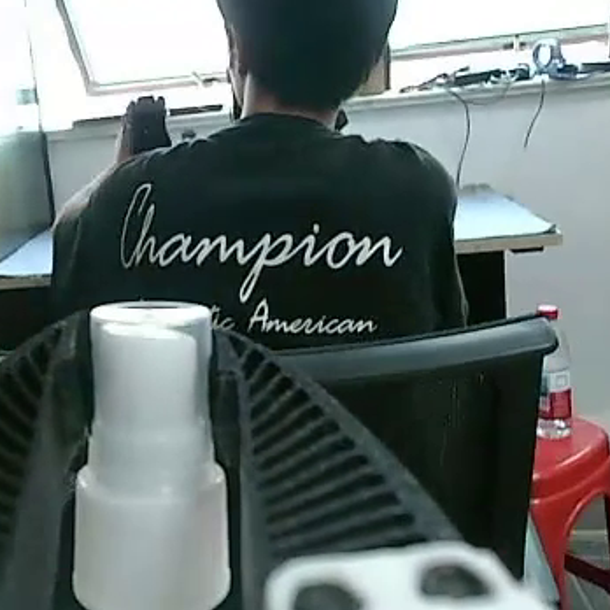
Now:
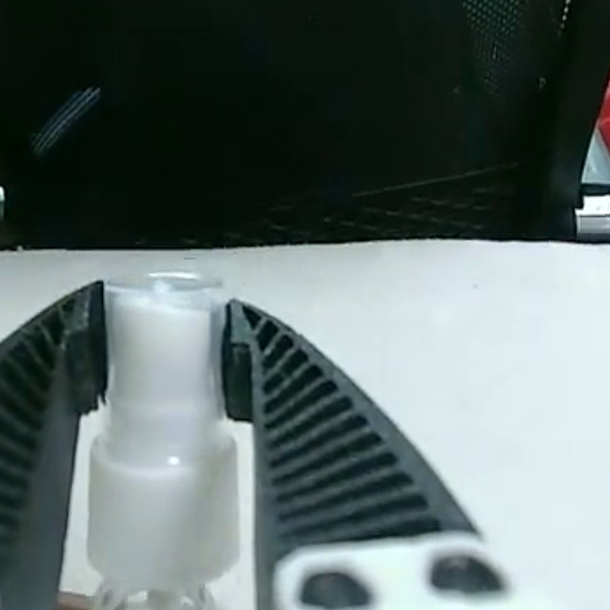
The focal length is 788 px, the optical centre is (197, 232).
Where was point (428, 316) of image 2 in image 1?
out of view
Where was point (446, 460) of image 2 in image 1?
out of view
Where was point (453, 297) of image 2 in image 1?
out of view
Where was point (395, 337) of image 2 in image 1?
out of view
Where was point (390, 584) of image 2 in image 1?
on the gripper
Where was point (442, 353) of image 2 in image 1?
out of view
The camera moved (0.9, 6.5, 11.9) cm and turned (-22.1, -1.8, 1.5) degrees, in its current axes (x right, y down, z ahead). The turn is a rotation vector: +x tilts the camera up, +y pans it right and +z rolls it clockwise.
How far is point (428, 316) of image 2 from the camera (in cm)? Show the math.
Match in image 1: out of view, so can't triangulate
Depth by eye: about 35.4 cm
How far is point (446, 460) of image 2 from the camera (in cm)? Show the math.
Match in image 1: out of view, so can't triangulate
Depth by eye: about 28.5 cm
